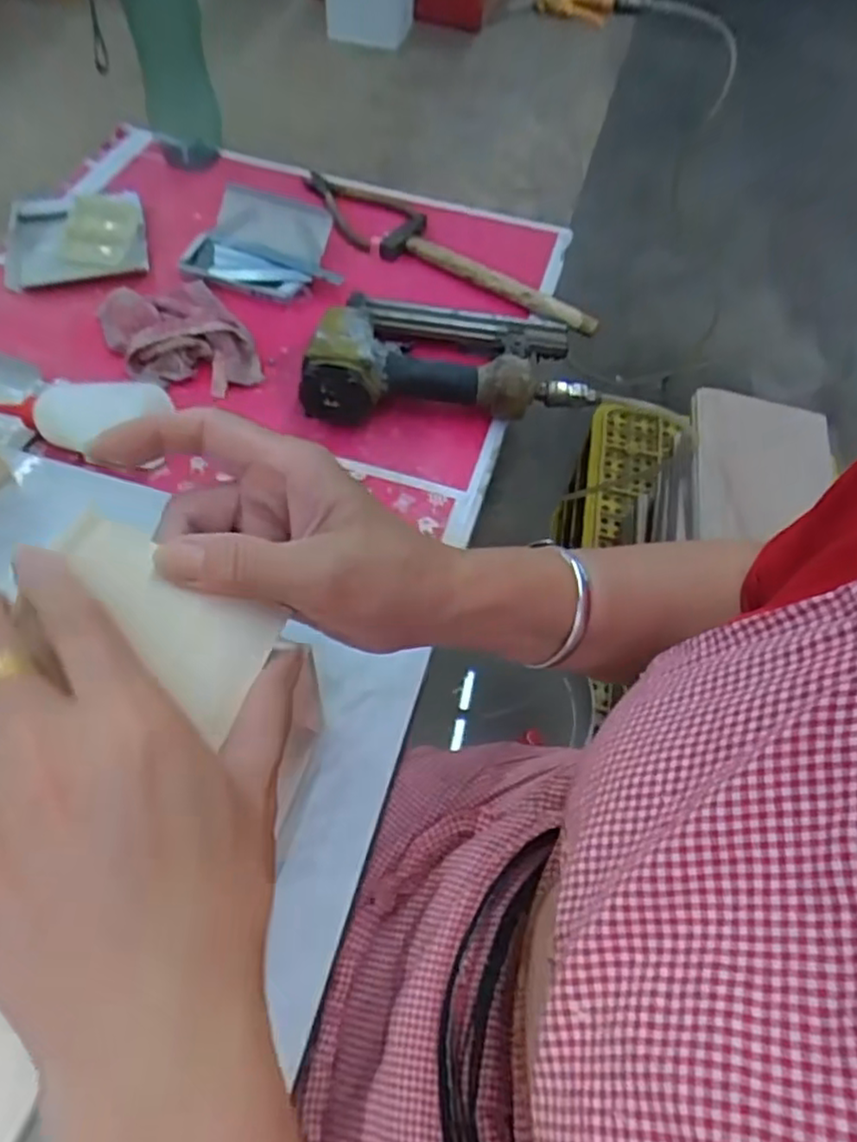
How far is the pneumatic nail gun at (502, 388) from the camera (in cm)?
62.6
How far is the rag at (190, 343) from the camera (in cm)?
64.5
